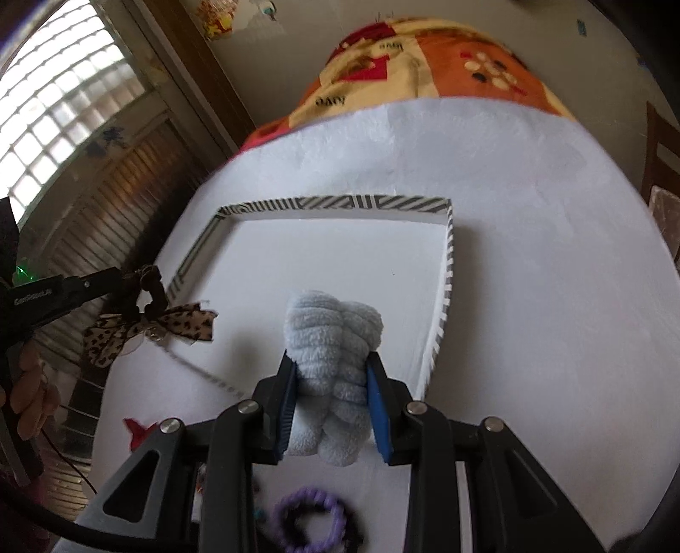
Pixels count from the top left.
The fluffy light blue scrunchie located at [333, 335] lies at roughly 0.11 m from the camera.
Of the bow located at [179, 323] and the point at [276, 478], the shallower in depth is the point at [276, 478].
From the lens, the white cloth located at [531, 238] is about 0.21 m away.
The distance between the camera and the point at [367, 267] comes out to 0.26 m.
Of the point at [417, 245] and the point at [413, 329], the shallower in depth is the point at [413, 329].
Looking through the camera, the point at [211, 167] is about 0.65 m away.
